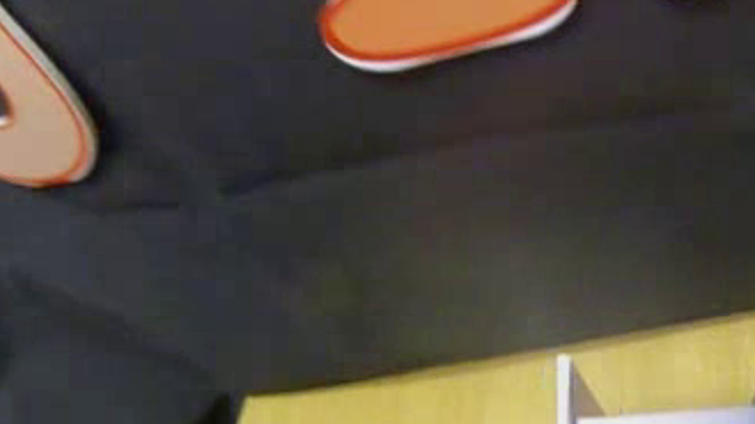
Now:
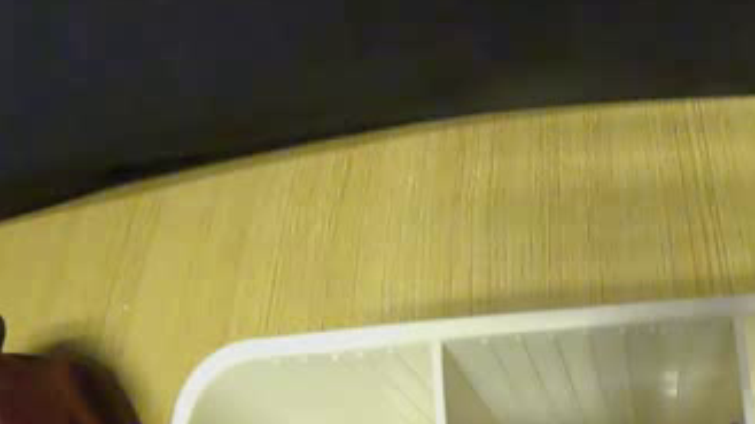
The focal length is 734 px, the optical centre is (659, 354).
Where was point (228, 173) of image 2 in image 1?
[545, 357]
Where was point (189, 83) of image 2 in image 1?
[545, 296]
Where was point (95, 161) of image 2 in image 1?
[442, 346]
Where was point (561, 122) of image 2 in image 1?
out of view
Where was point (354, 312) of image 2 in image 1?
out of view
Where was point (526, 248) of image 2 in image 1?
out of view
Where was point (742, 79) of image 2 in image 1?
out of view
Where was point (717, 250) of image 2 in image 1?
out of view
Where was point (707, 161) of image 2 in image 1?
out of view
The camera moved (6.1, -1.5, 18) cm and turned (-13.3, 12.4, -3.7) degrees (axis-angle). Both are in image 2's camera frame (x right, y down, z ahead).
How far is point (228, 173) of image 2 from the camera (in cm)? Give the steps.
In image 1: (545, 357)
Lens distortion: too large to triangulate
Estimated depth ≈ 43.9 cm
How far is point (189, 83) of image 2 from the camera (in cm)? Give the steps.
In image 1: (545, 296)
Lens distortion: too large to triangulate
Estimated depth ≈ 31.2 cm
